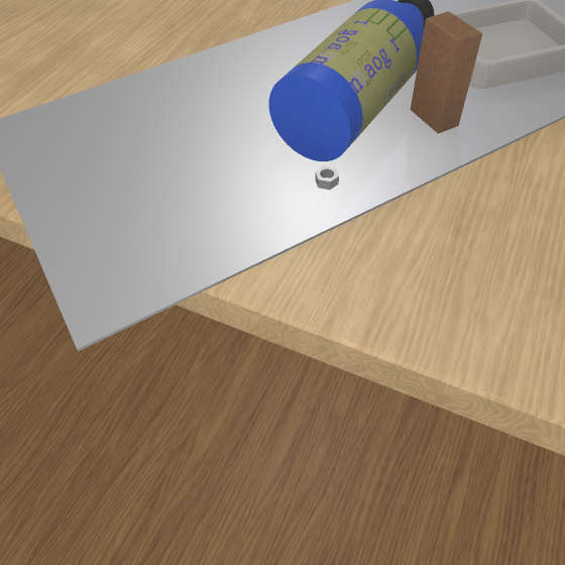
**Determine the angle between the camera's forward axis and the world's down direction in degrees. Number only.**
38

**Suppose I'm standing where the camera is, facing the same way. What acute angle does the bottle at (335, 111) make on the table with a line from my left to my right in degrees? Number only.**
57

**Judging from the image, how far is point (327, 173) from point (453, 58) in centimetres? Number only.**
9.7

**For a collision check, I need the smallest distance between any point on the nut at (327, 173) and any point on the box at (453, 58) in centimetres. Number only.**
7.9

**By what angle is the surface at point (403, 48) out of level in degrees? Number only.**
57

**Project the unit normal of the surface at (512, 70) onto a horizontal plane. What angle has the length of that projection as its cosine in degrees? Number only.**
0

